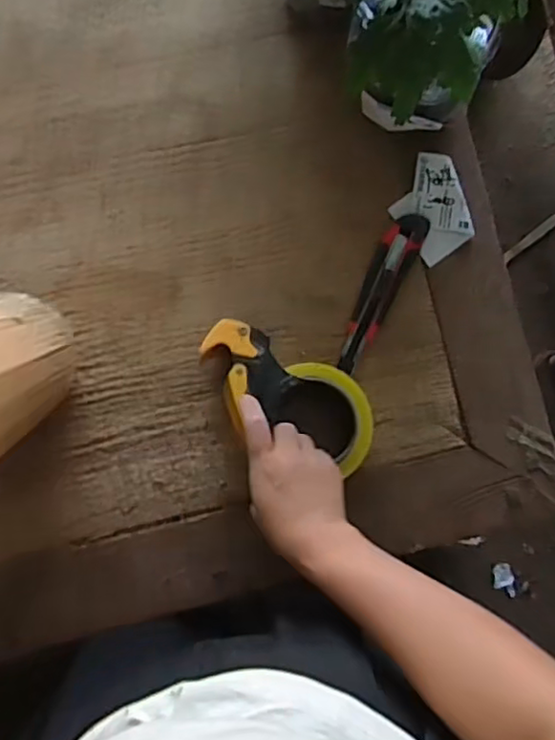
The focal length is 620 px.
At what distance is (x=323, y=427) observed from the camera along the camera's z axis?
0.598 metres

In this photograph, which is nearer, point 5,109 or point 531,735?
point 531,735

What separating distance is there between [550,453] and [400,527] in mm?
169

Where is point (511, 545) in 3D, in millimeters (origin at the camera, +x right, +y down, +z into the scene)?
(463, 342, 1240)

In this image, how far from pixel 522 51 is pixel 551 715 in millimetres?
1073

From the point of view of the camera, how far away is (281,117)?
2.087ft

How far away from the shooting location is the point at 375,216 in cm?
63.6

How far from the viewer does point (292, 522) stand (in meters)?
0.489

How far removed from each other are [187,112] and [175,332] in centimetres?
23.5

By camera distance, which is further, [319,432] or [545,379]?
[545,379]

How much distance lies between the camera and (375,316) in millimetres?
628

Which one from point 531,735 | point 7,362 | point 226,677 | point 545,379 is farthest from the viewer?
point 545,379

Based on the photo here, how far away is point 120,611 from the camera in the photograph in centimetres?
65.1

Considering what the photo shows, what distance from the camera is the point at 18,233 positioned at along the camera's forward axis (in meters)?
0.659

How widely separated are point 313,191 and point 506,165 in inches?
37.34

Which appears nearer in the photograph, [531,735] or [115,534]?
[531,735]

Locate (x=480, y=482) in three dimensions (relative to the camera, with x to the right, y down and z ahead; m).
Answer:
(0.206, 0.112, 0.633)

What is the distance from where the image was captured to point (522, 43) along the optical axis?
102.4cm

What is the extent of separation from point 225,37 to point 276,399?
1.297ft

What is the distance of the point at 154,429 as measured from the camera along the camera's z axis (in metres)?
0.650

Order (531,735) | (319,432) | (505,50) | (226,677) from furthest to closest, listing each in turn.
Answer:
1. (505,50)
2. (319,432)
3. (226,677)
4. (531,735)

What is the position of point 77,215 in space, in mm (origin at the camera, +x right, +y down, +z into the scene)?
(-207, -162, 656)

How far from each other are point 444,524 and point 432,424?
0.098 meters
